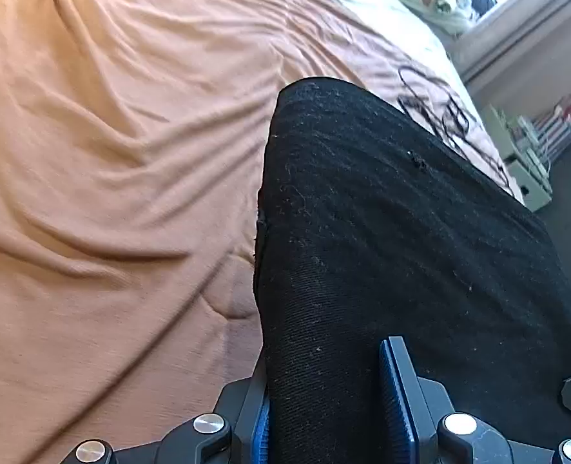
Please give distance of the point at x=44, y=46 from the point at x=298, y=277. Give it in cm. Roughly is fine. 31 centimeters
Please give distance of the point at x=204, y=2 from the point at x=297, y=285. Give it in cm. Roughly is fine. 46 centimeters
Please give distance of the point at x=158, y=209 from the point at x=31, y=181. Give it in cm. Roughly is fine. 9 centimeters
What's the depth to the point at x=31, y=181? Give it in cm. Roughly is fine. The point at x=31, y=181 sits about 21 centimeters away.
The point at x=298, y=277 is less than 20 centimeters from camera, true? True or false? true
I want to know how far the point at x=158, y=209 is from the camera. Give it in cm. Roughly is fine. Depth: 27 centimeters.
